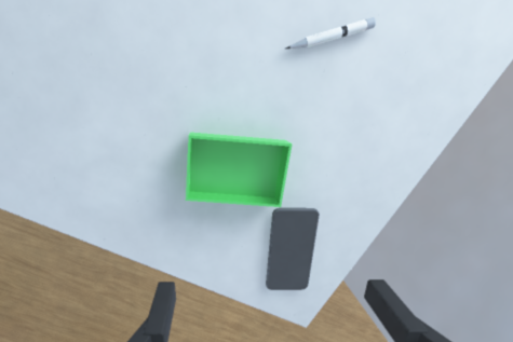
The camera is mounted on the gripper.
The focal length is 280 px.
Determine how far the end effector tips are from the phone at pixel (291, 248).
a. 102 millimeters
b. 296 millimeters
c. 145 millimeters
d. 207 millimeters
b
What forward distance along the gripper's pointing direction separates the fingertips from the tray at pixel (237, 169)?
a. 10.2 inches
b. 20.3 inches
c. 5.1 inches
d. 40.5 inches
a
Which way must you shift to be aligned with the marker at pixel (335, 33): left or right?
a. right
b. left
a
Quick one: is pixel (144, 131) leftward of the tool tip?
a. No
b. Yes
b
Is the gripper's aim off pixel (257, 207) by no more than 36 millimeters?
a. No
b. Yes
a
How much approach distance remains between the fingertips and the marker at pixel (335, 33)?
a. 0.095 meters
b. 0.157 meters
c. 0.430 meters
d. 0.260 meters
d
